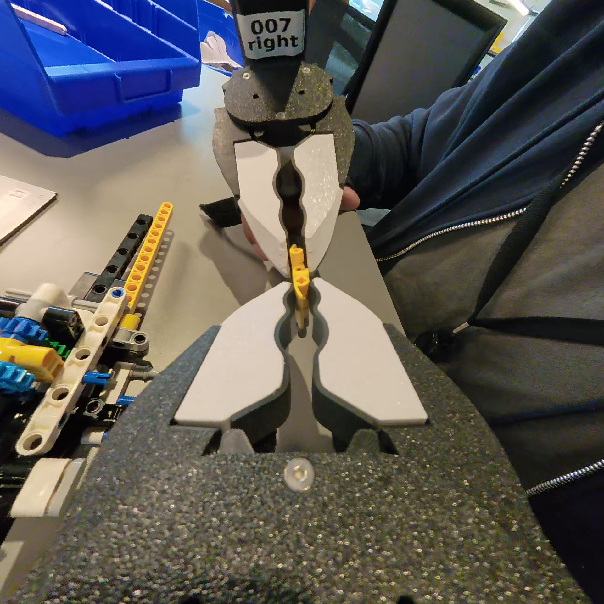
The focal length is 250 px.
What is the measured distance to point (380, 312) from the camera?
0.256m

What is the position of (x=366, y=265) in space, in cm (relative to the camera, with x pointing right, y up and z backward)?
(7.4, 4.2, -29.4)

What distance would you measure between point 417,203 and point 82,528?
1.108 ft

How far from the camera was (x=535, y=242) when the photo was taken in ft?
0.619

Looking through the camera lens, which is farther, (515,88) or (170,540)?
(515,88)

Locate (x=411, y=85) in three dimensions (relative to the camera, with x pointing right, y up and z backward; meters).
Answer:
(0.262, 0.515, -0.603)

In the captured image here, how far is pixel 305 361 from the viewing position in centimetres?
19.1

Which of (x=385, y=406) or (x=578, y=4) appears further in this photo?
(x=578, y=4)

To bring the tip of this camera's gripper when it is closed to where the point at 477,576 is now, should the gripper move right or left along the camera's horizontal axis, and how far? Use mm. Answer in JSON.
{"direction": "right", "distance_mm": 27}

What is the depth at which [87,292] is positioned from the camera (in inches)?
5.63

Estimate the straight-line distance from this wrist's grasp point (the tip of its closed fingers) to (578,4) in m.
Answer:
0.304

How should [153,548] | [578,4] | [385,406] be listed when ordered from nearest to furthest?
[153,548], [385,406], [578,4]

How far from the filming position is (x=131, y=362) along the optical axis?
0.476 feet

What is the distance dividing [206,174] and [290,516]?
30.8cm

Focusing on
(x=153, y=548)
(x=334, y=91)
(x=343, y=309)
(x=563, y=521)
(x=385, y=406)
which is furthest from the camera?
(x=334, y=91)

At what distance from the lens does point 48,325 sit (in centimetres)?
9.6

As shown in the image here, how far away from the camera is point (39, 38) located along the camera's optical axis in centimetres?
29.3

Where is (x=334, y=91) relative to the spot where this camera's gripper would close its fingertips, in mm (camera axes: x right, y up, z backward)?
(126, 795, -825)

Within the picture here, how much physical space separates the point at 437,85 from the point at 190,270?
0.731 meters

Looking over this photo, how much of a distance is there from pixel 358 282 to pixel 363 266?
29 millimetres

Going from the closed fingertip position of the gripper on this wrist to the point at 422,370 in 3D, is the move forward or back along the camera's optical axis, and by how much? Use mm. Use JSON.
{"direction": "back", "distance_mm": 67}

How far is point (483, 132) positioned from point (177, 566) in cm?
33.2

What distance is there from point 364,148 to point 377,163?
0.087ft

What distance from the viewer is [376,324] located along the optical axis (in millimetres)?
95

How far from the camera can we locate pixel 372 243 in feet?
1.090

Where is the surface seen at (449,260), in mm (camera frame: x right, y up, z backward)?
(141, 40, -243)

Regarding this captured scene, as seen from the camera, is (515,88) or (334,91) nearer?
(515,88)
